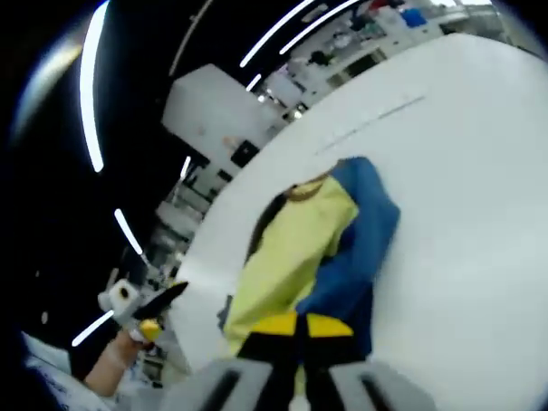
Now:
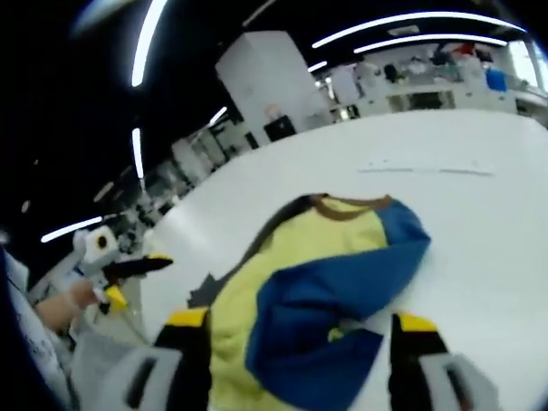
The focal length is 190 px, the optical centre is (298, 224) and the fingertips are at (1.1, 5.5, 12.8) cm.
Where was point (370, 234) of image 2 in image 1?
[336, 195]
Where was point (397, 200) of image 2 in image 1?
[348, 158]
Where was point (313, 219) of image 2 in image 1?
[290, 209]
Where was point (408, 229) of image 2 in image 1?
[362, 175]
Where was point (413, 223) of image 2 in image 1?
[365, 168]
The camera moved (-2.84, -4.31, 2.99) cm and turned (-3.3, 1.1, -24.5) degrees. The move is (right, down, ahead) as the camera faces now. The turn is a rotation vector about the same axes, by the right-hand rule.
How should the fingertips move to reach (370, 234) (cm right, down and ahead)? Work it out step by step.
Same point in image 1: (336, 195)
Lens distortion: small
With the camera's turn undone = (336, 195) rotated by (3.3, -1.1, 24.5) degrees = (344, 202)
Parallax in y = 202 - 234 = -32 px
Pixels from centre = 202 - 224 = -22 px
Depth = (focal length · move down - pixels from centre · move ahead) / parallax = (190 · (-4.31) - (-22) · 2.99) / (-32) = (-818.9 - (-65.78)) / (-32) = -753.12 / (-32) = 23.5 cm
Right of the camera ≈ 9.5 cm
Down from the camera ≈ 1.2 cm
Offset = (right, down, depth) - fingertips = (9.5, 1.2, 23.5) - (1.1, 5.5, 12.8) = (8.4, -4.3, 10.7) cm
Between the fingers? no
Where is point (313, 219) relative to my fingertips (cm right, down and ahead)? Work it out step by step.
Same point in image 1: (290, 209)
Lens distortion: small
With the camera's turn undone = (290, 209) rotated by (3.3, -1.1, 24.5) degrees = (296, 195)
Parallax in y = 195 - 219 = -24 px
Pixels from centre = 195 - 224 = -29 px
Depth = (focal length · move down - pixels from centre · move ahead) / parallax = (190 · (-4.31) - (-29) · 2.99) / (-24) = (-818.9 - (-86.71)) / (-24) = -732.19 / (-24) = 30.5 cm
Right of the camera = (x - centre x) · depth / focal length = (313 - 298) · 30.5 / 190 = 2.4 cm
Down from the camera = (y - centre y) · depth / focal length = (219 - 224) · 30.5 / 190 = -0.8 cm
Offset = (right, down, depth) - fingertips = (2.4, -0.8, 30.5) - (1.1, 5.5, 12.8) = (1.3, -6.3, 17.7) cm
Between the fingers? no
